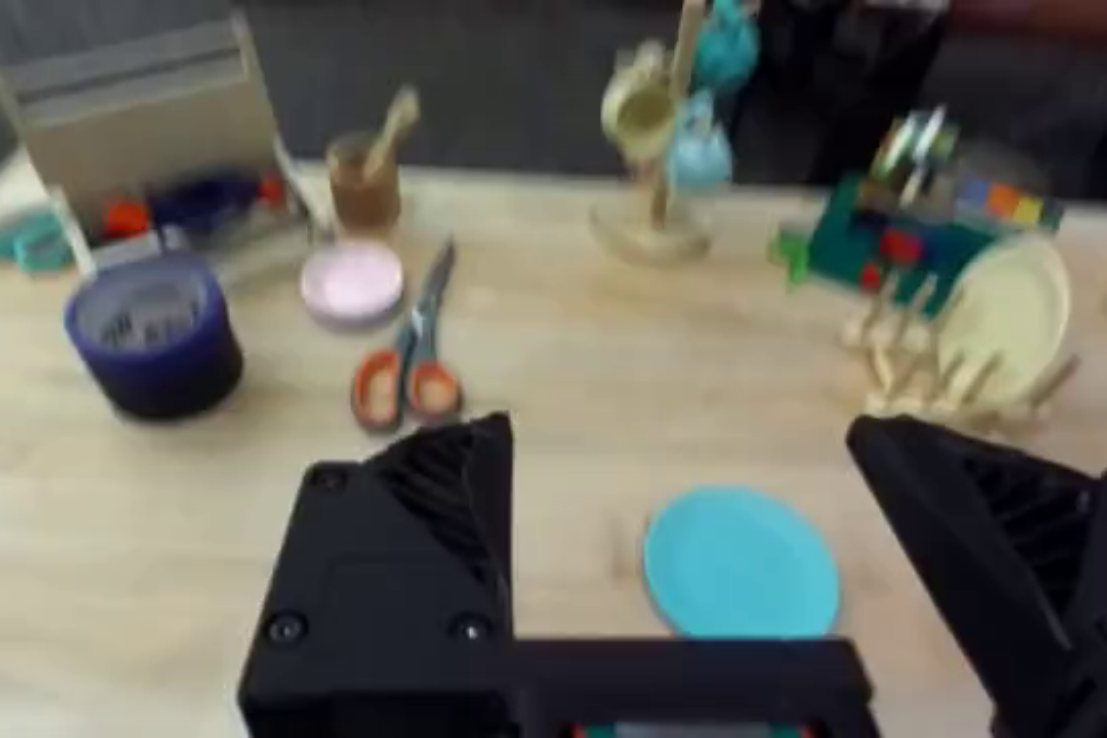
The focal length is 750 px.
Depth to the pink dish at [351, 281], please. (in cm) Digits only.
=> 59.8
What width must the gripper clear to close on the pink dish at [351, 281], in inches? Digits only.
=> 3.2
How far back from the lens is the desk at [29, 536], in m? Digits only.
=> 0.457
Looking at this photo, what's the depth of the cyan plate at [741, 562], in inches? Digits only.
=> 17.8
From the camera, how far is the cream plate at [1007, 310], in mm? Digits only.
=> 499
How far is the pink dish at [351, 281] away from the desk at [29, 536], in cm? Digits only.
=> 27.9
